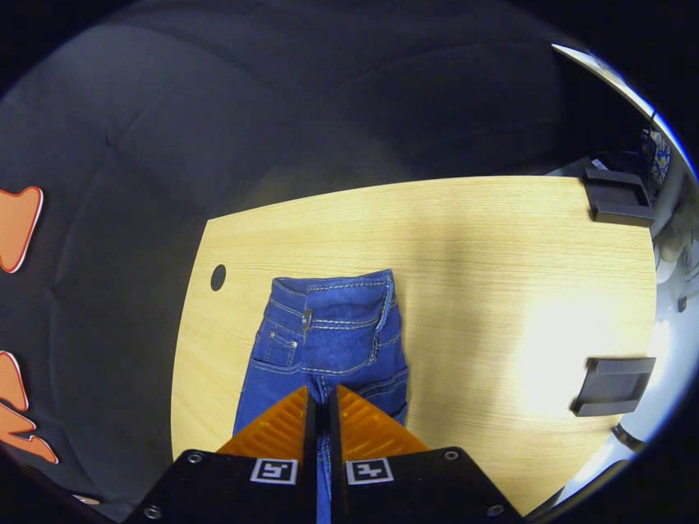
<question>How far is the point at <434, 441> from me, looking through this camera in inches?</question>
<answer>Approximately 7.1 in.</answer>
<question>distance camera the table at <488, 248>
Answer in inches.</question>
<answer>Approximately 8.8 in.</answer>
<question>Give me the range from the camera to the point at <154, 321>. Answer in inches.</question>
<answer>Approximately 18.8 in.</answer>
<question>Which object, the point at <413, 85> or the point at <273, 193>, has more distance to the camera?</question>
<answer>The point at <273, 193>.</answer>
